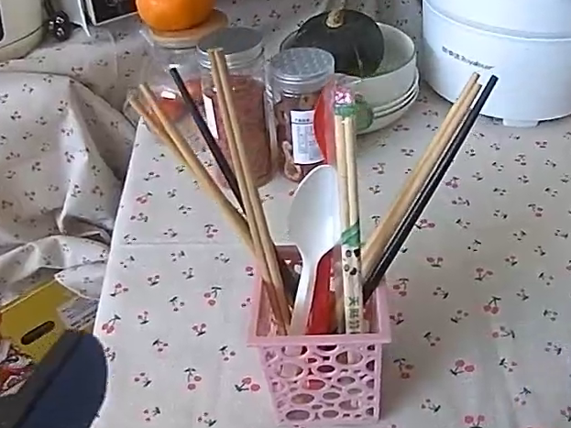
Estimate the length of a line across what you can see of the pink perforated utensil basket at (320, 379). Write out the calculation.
Physical size ~ 7.0 cm
Opposite edges: (256, 351), (384, 355)
Size in pixels = sqrt((384 - 256)**2 + (355 - 351)**2) = 128 px
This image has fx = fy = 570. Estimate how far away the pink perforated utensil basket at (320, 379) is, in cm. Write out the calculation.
Depth = focal length * physical size / size in pixels = 570 * 7.0 / 128 = 31.2 cm
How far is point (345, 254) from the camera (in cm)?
30.0
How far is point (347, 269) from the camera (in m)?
0.304
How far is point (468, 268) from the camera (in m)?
0.458
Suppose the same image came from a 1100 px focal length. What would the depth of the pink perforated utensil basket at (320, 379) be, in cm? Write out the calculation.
Depth = focal length * physical size / size in pixels = 1100 * 7.0 / 128 = 60.2 cm
